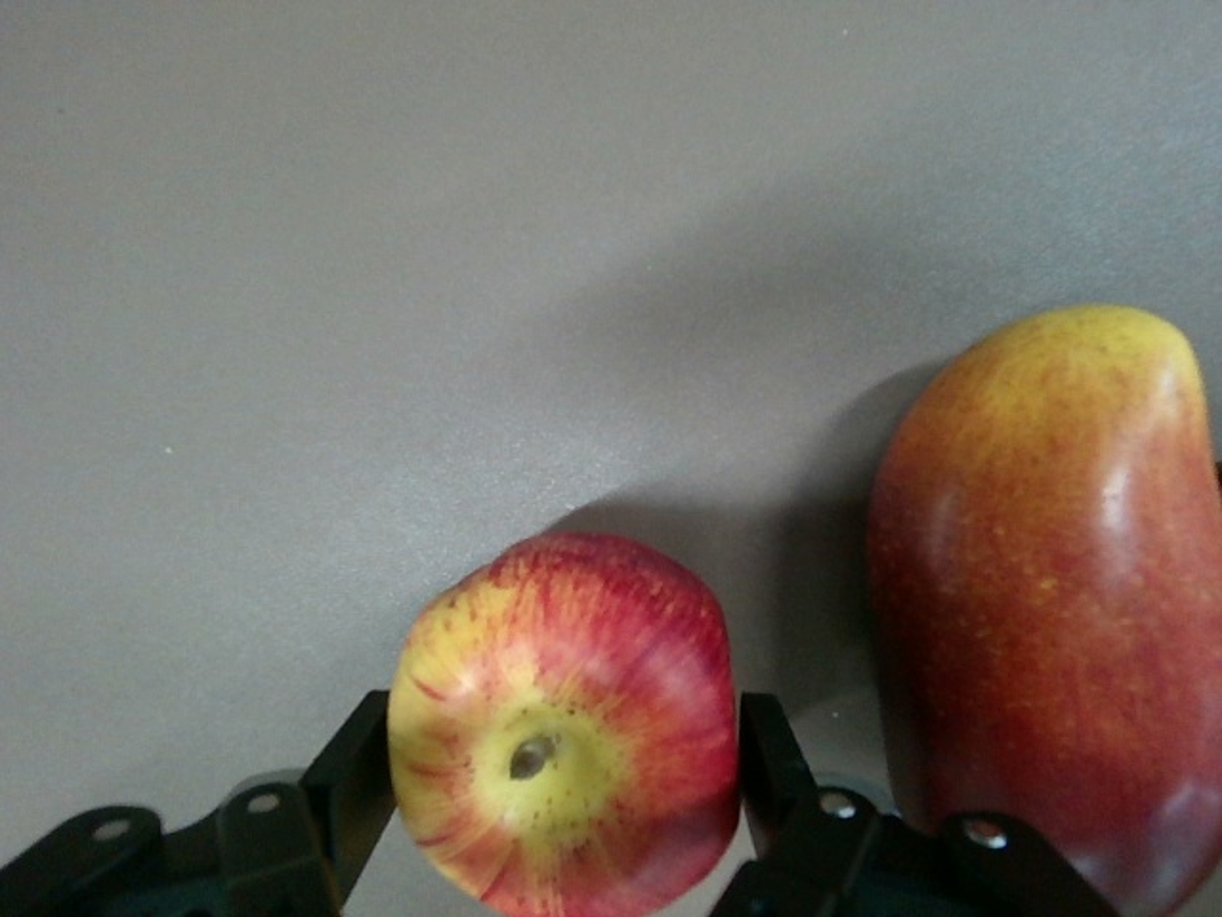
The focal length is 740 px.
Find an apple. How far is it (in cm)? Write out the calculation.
Pixel: (562, 715)
Edges: (388, 725), (734, 725)
Apparent size = 734 - 388 = 346 px
Physical size ≈ 5.9 cm
Distance = focal length * physical size / apparent size = 740 * 5.9 / 346 = 12.6 cm
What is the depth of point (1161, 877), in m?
0.124
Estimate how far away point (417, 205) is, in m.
0.185
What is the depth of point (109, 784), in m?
0.207
